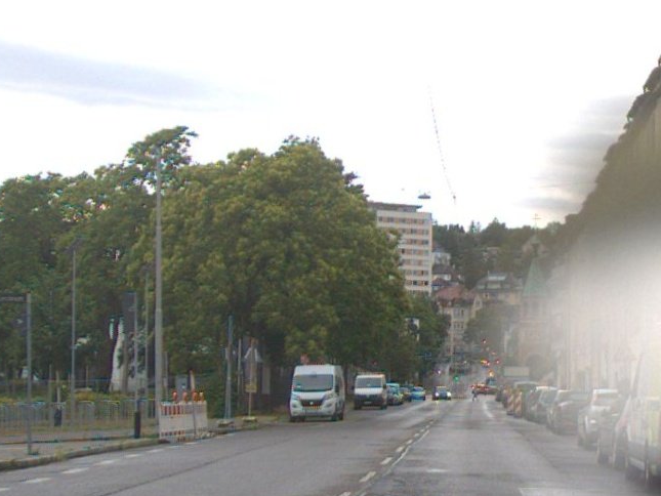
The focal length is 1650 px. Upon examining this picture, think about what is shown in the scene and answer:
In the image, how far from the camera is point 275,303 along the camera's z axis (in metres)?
78.0

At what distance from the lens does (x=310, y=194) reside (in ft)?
262

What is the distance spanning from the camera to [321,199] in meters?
80.2

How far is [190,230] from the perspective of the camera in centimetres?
8074

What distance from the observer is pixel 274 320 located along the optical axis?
256 ft

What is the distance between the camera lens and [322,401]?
73.1m

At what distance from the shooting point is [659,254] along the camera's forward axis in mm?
67222

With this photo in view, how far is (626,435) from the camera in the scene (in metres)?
28.3
